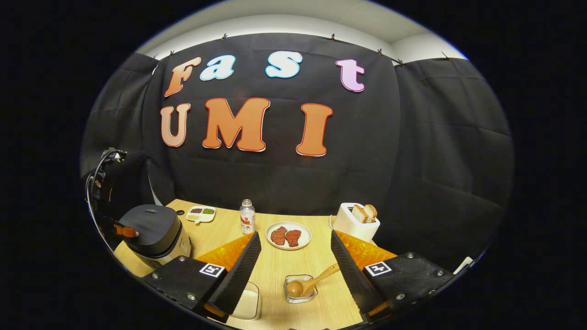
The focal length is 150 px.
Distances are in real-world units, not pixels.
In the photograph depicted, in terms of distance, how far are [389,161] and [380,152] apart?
91 mm

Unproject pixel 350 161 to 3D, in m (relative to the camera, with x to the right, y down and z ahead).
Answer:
(0.296, -0.041, 0.730)

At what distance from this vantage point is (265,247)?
0.473 m

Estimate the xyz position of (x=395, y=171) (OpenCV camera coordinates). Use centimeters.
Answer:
(63.5, 2.3, 76.5)

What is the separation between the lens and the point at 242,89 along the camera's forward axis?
607mm

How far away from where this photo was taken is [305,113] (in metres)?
0.659

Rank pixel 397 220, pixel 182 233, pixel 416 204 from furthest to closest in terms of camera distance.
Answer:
1. pixel 397 220
2. pixel 416 204
3. pixel 182 233

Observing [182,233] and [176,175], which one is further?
[176,175]

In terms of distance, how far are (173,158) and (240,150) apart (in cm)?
46.7

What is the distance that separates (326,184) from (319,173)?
0.081 meters

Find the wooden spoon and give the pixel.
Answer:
(309, 282)

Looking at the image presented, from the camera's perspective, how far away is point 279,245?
0.467m

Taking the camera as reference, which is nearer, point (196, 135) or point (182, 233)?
point (182, 233)

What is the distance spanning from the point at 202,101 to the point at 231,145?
339 millimetres

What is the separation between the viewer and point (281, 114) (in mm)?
655

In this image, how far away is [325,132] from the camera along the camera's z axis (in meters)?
0.690

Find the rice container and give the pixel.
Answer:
[245,299]

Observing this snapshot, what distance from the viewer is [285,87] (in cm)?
62.1

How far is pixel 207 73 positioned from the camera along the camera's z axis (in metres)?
0.558
